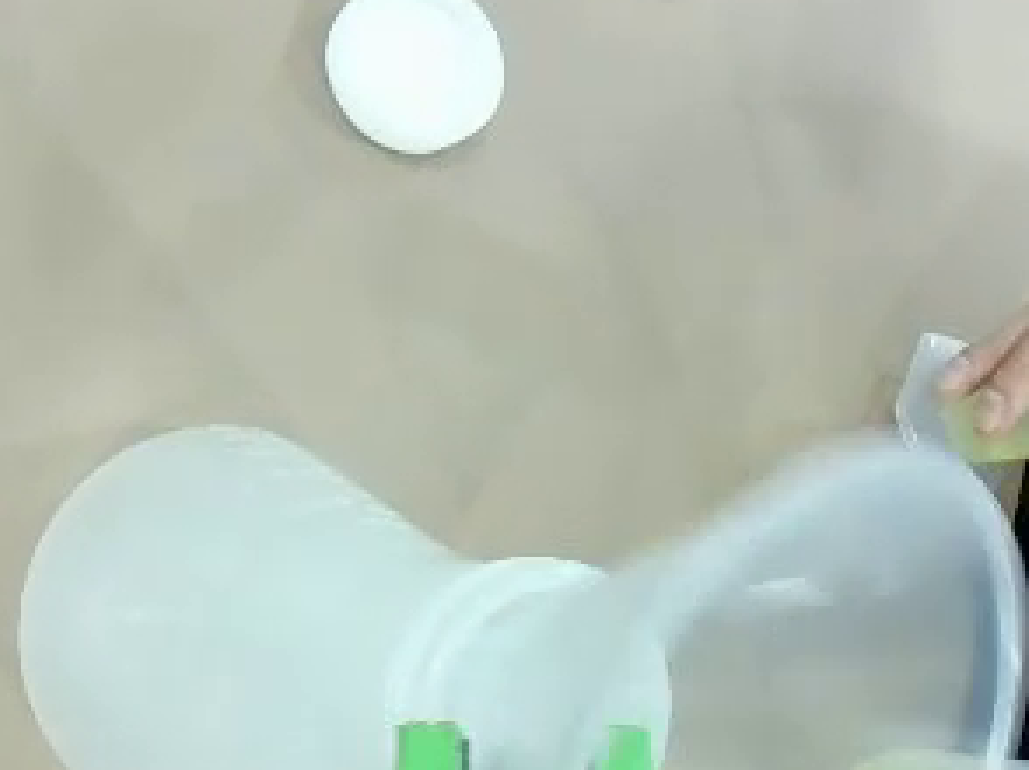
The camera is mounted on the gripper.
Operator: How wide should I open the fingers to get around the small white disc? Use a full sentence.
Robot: The span of the small white disc from edge to edge is 5.6 centimetres.
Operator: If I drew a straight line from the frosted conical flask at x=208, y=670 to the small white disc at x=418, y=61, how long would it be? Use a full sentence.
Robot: A straight line from the frosted conical flask to the small white disc would be 18.6 centimetres long.
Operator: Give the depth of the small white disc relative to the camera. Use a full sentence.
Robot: From where the picture was taken, the small white disc is about 36.0 centimetres away.
